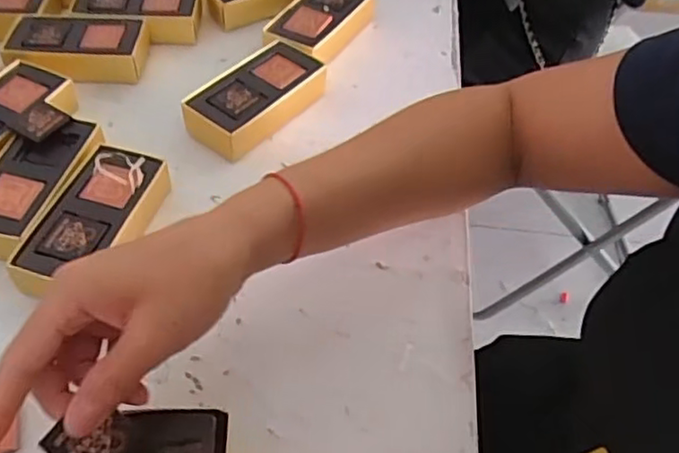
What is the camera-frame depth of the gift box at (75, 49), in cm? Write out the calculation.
Opposite edges: (3, 44), (148, 52)
Physical size across the view ~ 12.7 cm
Apparent size = sqrt((148 - 3)**2 + (52 - 44)**2) = 145 px
Focal length ~ 640 px
Distance = focal length * physical size / apparent size = 640 * 12.7 / 145 = 56.1 cm
